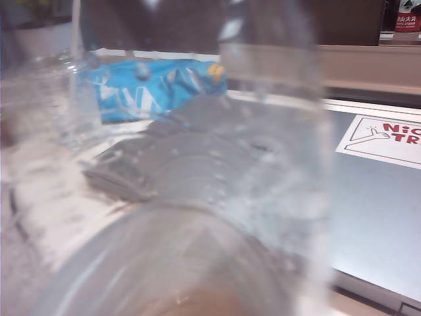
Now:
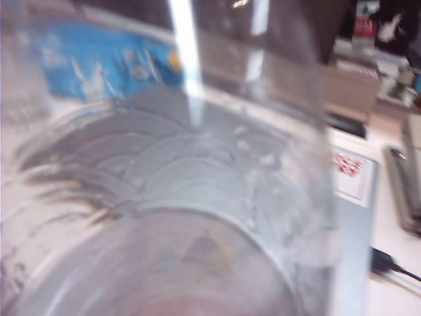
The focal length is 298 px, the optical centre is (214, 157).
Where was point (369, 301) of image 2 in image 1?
out of view
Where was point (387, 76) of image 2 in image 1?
out of view
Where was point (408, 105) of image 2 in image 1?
out of view
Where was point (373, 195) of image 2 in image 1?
out of view
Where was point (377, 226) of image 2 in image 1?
out of view
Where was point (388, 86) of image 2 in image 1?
out of view
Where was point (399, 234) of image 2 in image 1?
out of view
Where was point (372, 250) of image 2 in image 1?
out of view
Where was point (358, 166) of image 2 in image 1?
out of view
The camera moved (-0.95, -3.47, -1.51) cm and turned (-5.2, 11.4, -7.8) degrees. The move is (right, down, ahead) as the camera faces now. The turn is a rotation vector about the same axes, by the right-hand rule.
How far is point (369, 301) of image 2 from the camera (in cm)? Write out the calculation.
Match in image 1: out of view, so can't triangulate
Estimated depth ≈ 23.5 cm
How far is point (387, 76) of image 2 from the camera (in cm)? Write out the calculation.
Match in image 1: out of view, so can't triangulate
Estimated depth ≈ 70.7 cm
